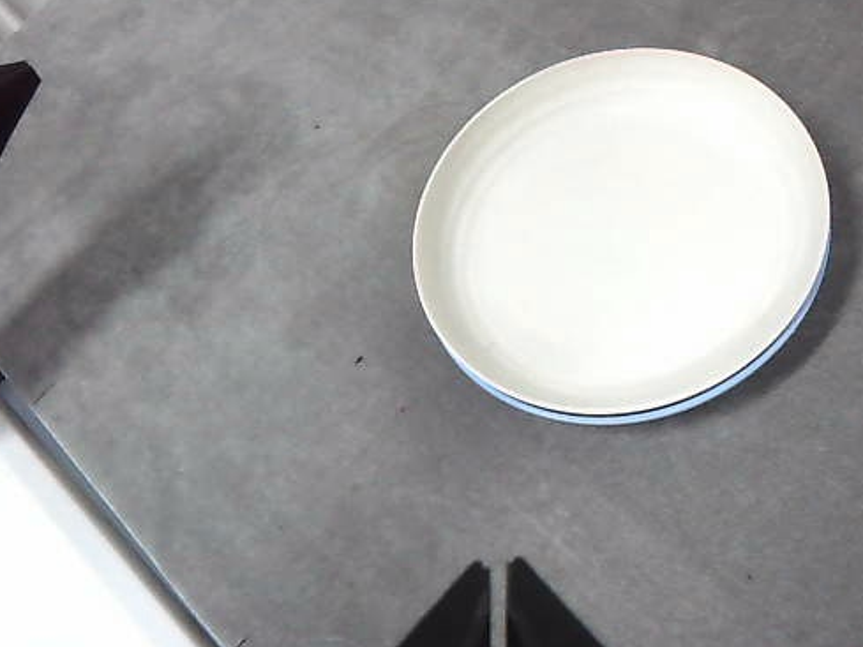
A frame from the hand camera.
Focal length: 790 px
The z-distance from the camera to the blue plate at [622, 418] is 366mm.
Width-wise, the blue plate at [622, 418] comes in at 206mm.
The distance between the lens and the white plate at [625, 230] is 416mm.
